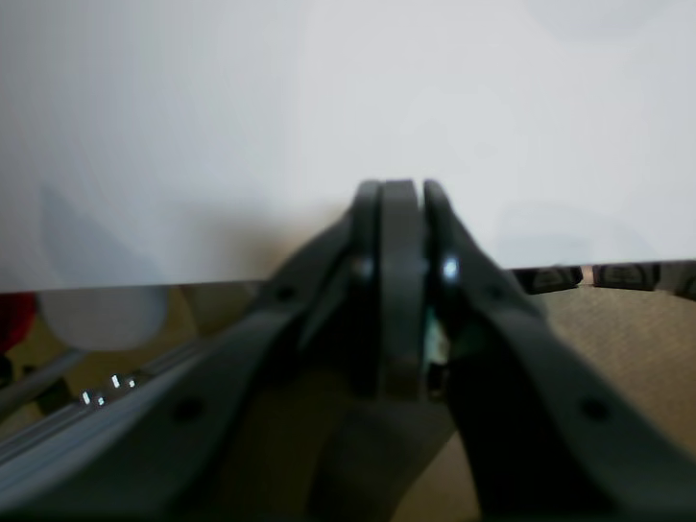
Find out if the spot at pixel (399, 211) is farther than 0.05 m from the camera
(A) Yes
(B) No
(A) Yes
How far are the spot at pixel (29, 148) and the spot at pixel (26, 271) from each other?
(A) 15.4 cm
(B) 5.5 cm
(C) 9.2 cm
(C) 9.2 cm
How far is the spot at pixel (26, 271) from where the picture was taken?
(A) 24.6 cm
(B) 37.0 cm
(B) 37.0 cm
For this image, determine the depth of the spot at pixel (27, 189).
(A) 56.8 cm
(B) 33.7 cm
(B) 33.7 cm
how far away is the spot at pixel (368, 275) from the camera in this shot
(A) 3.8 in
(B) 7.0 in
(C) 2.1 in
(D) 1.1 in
(A) 3.8 in
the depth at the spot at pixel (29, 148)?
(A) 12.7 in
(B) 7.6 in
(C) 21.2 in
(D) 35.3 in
(A) 12.7 in
